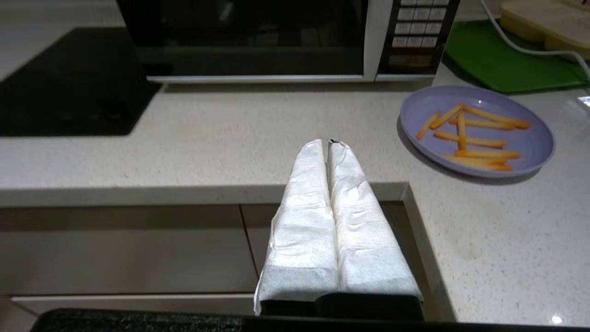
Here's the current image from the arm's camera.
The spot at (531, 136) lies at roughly 0.398 meters from the camera.
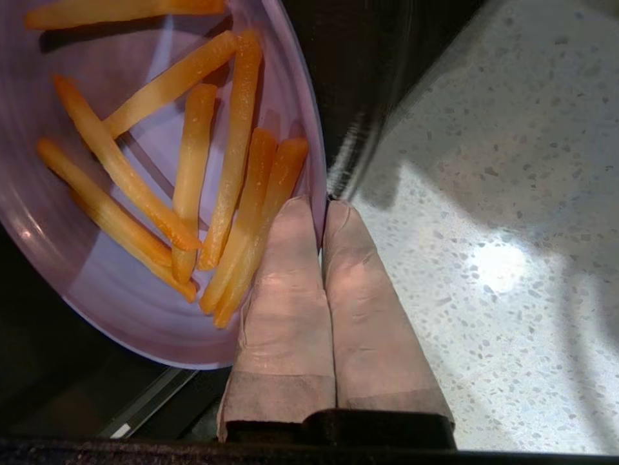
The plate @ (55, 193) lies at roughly 0.184 meters from the camera.
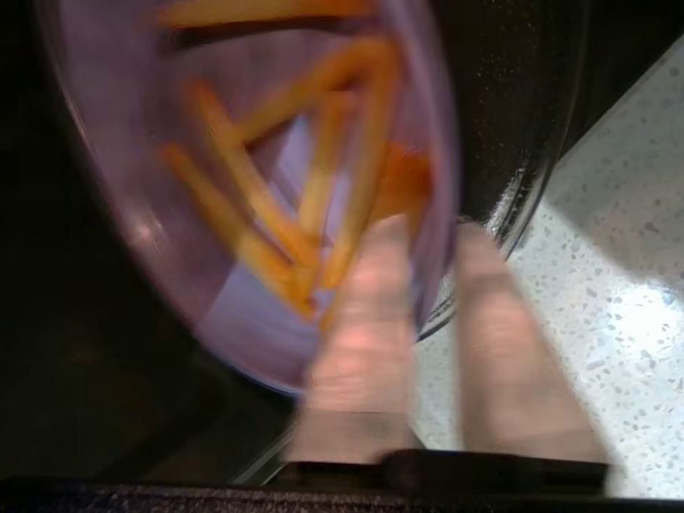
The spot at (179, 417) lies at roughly 0.275 meters from the camera.
